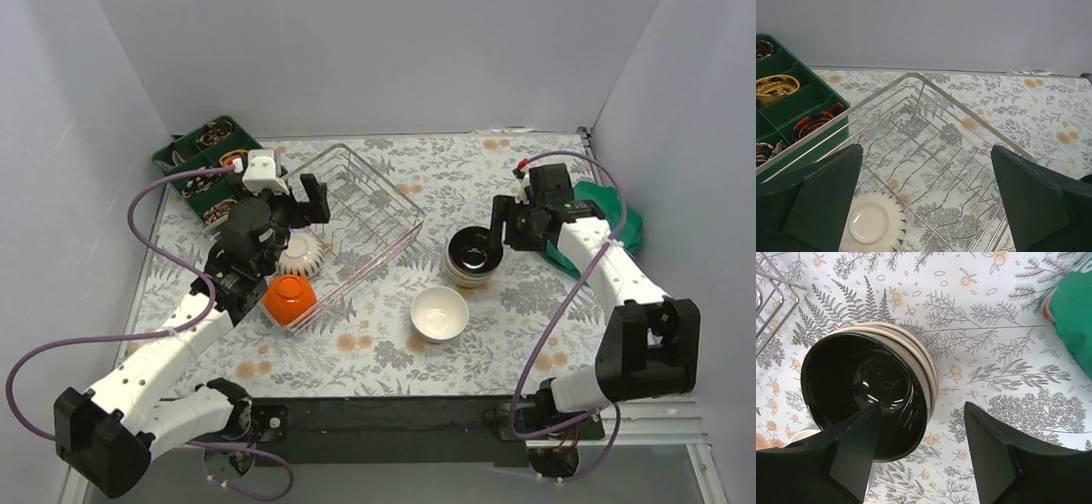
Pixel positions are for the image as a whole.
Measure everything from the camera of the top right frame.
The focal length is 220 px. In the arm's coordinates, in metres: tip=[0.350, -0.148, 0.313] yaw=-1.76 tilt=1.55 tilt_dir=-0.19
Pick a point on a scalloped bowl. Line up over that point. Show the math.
Scalloped bowl: at (873, 226)
Where the gripper would land: (895, 228)
Offset right in the picture ≈ -0.030 m
Offset up in the picture ≈ 0.000 m
Picture right, in the arm's axes = (cos(yaw), sin(yaw)) = (cos(-1.76), sin(-1.76)) = (-0.188, -0.982)
Picture up, in the arm's axes = (-sin(yaw), cos(yaw)) = (0.982, -0.188)
Move = offset right × picture right + offset up × picture up = -0.030 × (-0.188, -0.982) + 0.000 × (0.982, -0.188) = (0.006, 0.029) m
Target = tip + move = (0.350, -0.148) + (0.006, 0.029) = (0.356, -0.119) m
Length of the move = √(0.006² + 0.029²) = 0.030 m
Already lined up (within 0.02 m)? 0.030 ≥ 0.02, so no
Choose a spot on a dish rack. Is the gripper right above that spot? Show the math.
Dish rack: at (913, 75)
Where the gripper would land: (895, 228)
Offset right in the picture ≈ 0.004 m
Offset up in the picture ≈ 0.285 m
Picture right, in the arm's axes = (cos(yaw), sin(yaw)) = (cos(-1.76), sin(-1.76)) = (-0.188, -0.982)
Picture up, in the arm's axes = (-sin(yaw), cos(yaw)) = (0.982, -0.188)
Move = offset right × picture right + offset up × picture up = 0.004 × (-0.188, -0.982) + 0.285 × (0.982, -0.188) = (0.279, -0.058) m
Target = tip + move = (0.350, -0.148) + (0.279, -0.058) = (0.629, -0.206) m
Length of the move = √(0.279² + (-0.058)²) = 0.285 m
Lined up (within 0.02 m)? 0.285 ≥ 0.02, so no
